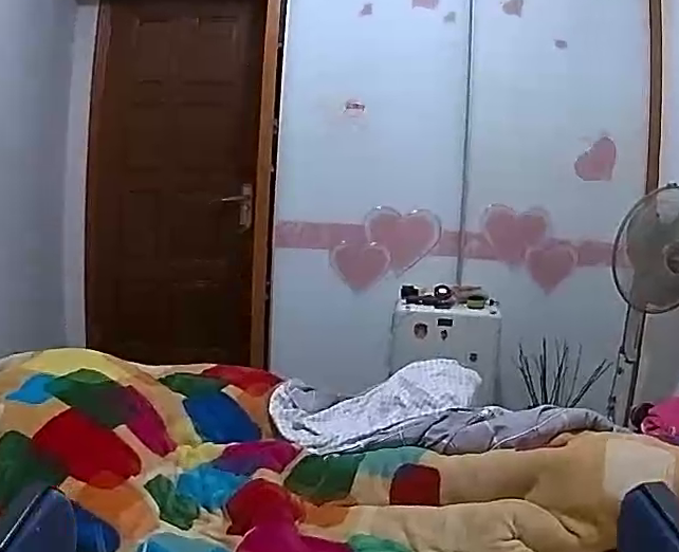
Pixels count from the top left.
### If I drew a straight line from pixel <434, 267> to pixel <407, 222>, how long would it be in metres?
0.19 m

### What's the depth to pixel <212, 304> in metres?
3.04 m

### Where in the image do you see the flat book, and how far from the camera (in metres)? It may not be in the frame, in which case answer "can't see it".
can't see it

### Is the camera closer to the colourful patchwork quilt at <305, 470> than to pixel <393, 129>? (Y/N)
It may not be in the frame, in which case answer "can't see it".
Y

